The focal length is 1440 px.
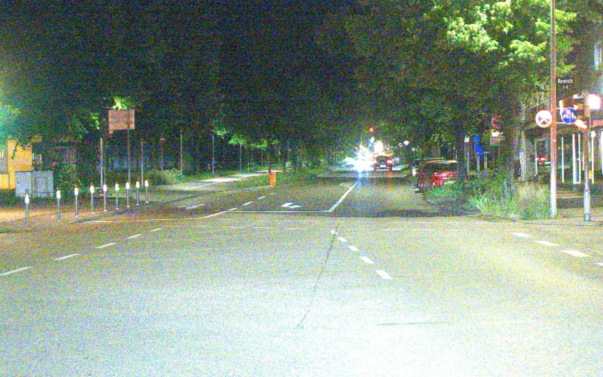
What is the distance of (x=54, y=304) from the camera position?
14.8 m

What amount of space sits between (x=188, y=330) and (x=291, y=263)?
8.68 metres

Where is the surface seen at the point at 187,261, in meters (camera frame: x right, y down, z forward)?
(-1.67, 1.06, 21.21)

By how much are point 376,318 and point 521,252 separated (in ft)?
35.6

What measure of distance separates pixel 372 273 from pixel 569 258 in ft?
14.8

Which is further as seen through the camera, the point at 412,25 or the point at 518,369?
the point at 412,25

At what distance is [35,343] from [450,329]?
12.3 feet

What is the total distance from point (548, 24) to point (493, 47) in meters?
1.76

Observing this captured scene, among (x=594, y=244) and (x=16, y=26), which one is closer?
(x=594, y=244)

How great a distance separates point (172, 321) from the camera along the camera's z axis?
44.1ft

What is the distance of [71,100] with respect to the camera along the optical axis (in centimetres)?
5910

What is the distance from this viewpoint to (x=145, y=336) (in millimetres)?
12328

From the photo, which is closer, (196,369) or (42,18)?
(196,369)

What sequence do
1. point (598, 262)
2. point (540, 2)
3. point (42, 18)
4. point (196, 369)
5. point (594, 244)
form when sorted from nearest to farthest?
point (196, 369)
point (598, 262)
point (594, 244)
point (540, 2)
point (42, 18)

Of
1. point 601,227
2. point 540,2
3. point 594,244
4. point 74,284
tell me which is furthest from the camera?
point 540,2

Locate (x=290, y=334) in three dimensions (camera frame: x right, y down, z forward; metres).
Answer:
(-0.09, 1.25, 12.49)

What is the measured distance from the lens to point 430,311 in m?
14.5

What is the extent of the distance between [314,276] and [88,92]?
4020 centimetres

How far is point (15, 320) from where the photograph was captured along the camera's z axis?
44.2ft

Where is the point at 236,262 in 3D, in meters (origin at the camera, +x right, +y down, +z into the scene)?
(-0.97, 1.09, 21.34)

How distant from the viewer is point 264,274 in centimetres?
1899

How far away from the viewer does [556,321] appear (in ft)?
44.8

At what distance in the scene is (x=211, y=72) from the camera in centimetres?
7041
